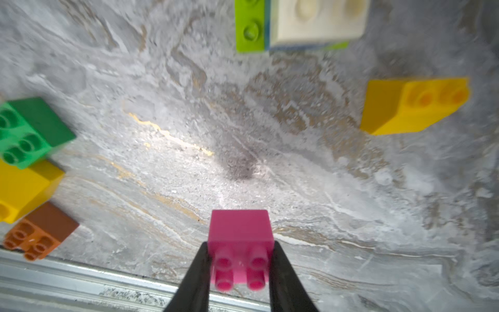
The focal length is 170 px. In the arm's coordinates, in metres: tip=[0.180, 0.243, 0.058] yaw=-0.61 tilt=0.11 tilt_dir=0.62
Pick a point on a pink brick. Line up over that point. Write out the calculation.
Pink brick: pixel (240, 236)
Where the gripper would land: (243, 252)
Gap right in the image ≈ -0.002 m
Gap up in the image ≈ 0.017 m
Image right, in the arm's axes = (cos(yaw), sin(yaw)) = (cos(-0.61), sin(-0.61)) = (0.820, -0.573)
Image up, in the arm's axes = (-sin(yaw), cos(yaw)) = (0.573, 0.820)
Move = gap right · image right + gap up · image up = -0.002 · (0.820, -0.573) + 0.017 · (0.573, 0.820) = (0.008, 0.015) m
Goal = tip + move = (0.180, 0.243) + (0.008, 0.015) = (0.188, 0.258) m
Distance to move = √(0.008² + 0.015²) = 0.017 m
Lined up before moving (within 0.02 m)? 0.017 < 0.02, so yes
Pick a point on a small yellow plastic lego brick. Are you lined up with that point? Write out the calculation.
Small yellow plastic lego brick: pixel (406, 105)
Where the gripper would land: (243, 252)
Gap right in the image ≈ 0.087 m
Gap up in the image ≈ 0.071 m
Image right, in the arm's axes = (cos(yaw), sin(yaw)) = (cos(-0.61), sin(-0.61)) = (0.820, -0.573)
Image up, in the arm's axes = (-sin(yaw), cos(yaw)) = (0.573, 0.820)
Move = gap right · image right + gap up · image up = 0.087 · (0.820, -0.573) + 0.071 · (0.573, 0.820) = (0.112, 0.008) m
Goal = tip + move = (0.180, 0.243) + (0.112, 0.008) = (0.292, 0.251) m
Distance to move = √(0.112² + 0.008²) = 0.112 m
Lined up (within 0.02 m)? 0.112 ≥ 0.02, so no
